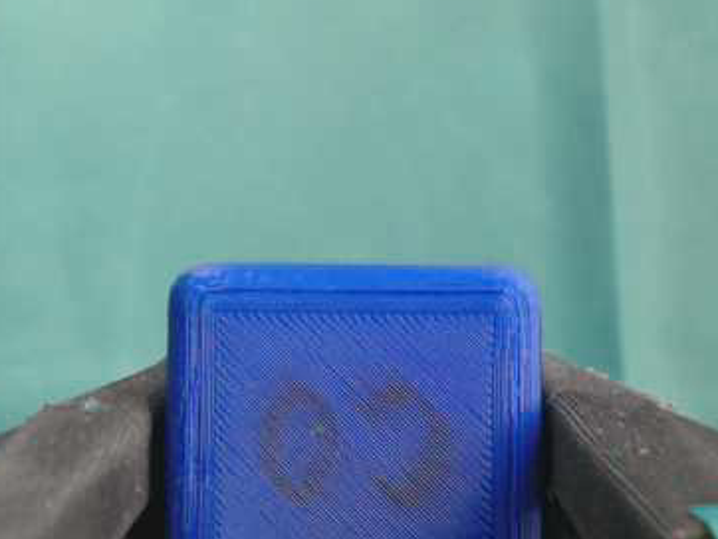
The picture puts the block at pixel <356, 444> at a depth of 14.1 cm.
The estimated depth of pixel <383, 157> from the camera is 44.5 cm.
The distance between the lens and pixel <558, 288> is 43.1 cm.
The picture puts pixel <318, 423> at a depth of 14.1 cm.
